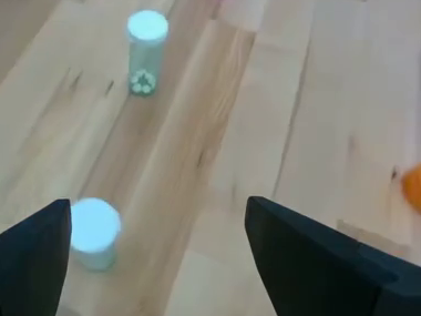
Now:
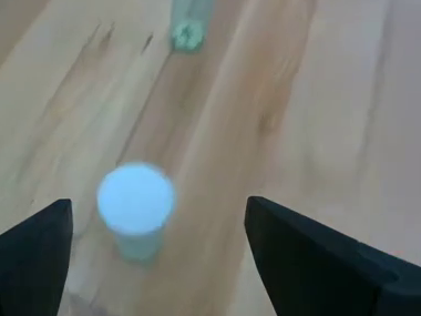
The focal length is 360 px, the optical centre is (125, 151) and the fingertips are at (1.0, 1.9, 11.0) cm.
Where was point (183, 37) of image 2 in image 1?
[139, 84]
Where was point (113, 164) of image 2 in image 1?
[80, 189]
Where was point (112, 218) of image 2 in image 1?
[75, 238]
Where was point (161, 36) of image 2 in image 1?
[121, 81]
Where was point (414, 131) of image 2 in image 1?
[318, 165]
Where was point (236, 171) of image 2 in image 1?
[178, 196]
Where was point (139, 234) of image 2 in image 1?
[95, 250]
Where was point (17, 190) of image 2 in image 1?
[1, 210]
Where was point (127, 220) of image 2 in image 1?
[87, 239]
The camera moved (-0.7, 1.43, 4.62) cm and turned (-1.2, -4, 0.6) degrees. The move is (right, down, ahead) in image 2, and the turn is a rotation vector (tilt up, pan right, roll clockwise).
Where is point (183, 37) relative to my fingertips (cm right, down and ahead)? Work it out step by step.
In image 1: (139, 84)
Lens distortion: small
Corrected for the turn = (139, 84) rotated by (1.2, 4, -0.6) degrees = (164, 76)
Shift in y = 76 - 37 = 39 px
Pixels from centre = 76 - 151 = -75 px
Depth = (focal length × move down - pixels from centre × move ahead) / shift = (360 × 1.43 - (-75) × 4.62) / 39 = (514.8 - (-346.5)) / 39 = 861.3 / 39 = 22.1 cm
Right of the camera = (x - centre x) × depth / focal length = (183 - 125) × 22.1 / 360 = 3.6 cm
Down from the camera = (y - centre y) × depth / focal length = (37 - 151) × 22.1 / 360 = -7.0 cm
From the fingertips = (right, down, depth) - fingertips = (3.6, -7.0, 22.1) - (1.0, 1.9, 11.0) = (2.6, -8.9, 11.1) cm
Between the fingers? no
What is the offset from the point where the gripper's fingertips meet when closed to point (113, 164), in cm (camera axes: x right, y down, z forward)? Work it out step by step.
In image 1: (80, 189)
Lens distortion: small
Corrected for the turn = (80, 189) rotated by (1.2, 4, -0.6) degrees = (106, 182)
Shift in y = 182 - 164 = 18 px
Pixels from centre = 182 - 151 = 31 px
Depth = (focal length × move down - pixels from centre × move ahead) / shift = (360 × 1.43 - 31 × 4.62) / 18 = (514.8 - 143.22) / 18 = 371.58 / 18 = 20.6 cm
Right of the camera = (x - centre x) × depth / focal length = (113 - 125) × 20.6 / 360 = -0.7 cm
Down from the camera = (y - centre y) × depth / focal length = (164 - 151) × 20.6 / 360 = 0.7 cm
From the fingertips = (right, down, depth) - fingertips = (-0.7, 0.7, 20.6) - (1.0, 1.9, 11.0) = (-1.7, -1.2, 9.6) cm
Between the fingers? no
